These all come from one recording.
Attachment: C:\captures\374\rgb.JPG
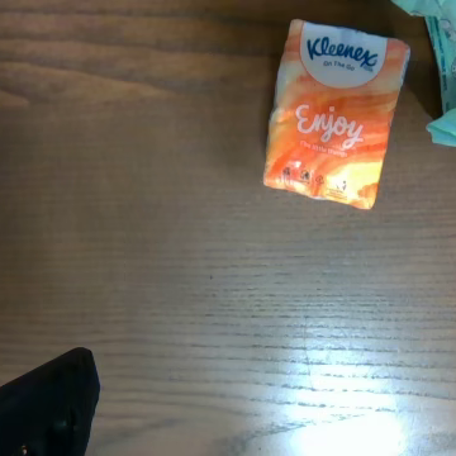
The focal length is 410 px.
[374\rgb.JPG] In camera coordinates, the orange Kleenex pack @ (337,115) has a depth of 18 cm.
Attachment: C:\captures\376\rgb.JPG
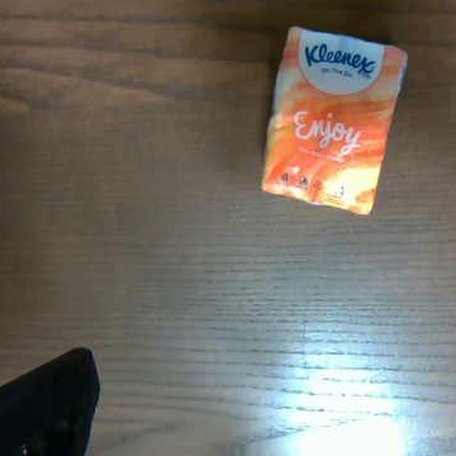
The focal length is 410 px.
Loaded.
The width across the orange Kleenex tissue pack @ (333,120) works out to 5 cm.
